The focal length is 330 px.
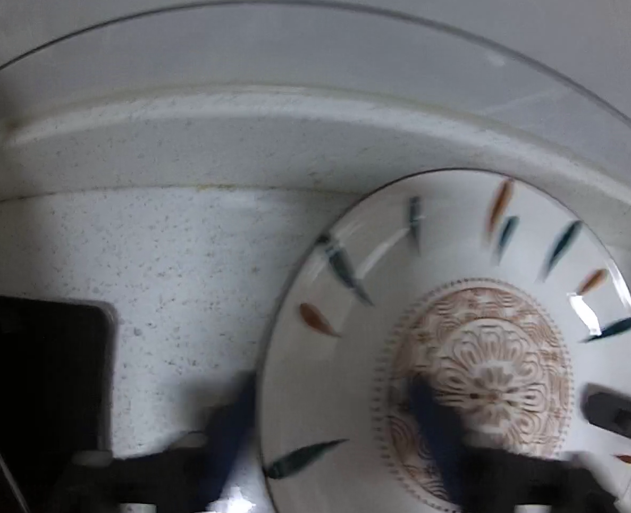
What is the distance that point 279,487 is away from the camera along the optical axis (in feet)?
0.267

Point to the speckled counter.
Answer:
(182,264)

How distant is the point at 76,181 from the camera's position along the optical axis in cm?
13.9

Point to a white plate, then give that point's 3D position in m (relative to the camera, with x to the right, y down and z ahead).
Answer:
(448, 307), at (0.059, 0.022, 0.135)

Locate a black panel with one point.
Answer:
(12,386)

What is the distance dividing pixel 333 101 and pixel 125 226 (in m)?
0.113

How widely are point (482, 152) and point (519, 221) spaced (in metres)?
0.044

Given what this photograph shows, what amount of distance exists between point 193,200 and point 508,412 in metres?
0.182

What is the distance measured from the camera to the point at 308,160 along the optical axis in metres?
0.133

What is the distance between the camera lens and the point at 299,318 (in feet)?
0.354

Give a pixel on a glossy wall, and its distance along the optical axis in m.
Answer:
[342, 67], 0.095 m

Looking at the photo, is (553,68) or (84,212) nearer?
(553,68)

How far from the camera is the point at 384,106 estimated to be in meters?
0.109

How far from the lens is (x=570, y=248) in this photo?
13.7 cm

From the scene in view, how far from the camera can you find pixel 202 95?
0.104 m

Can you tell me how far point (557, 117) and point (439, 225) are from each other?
0.073m

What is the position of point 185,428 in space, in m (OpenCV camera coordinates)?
(-0.056, 0.069, 0.114)

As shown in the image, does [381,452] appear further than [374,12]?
Yes

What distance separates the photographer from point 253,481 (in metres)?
0.109

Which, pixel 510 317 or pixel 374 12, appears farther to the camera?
pixel 510 317

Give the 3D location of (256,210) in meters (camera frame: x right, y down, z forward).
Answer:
(-0.028, -0.022, 0.152)
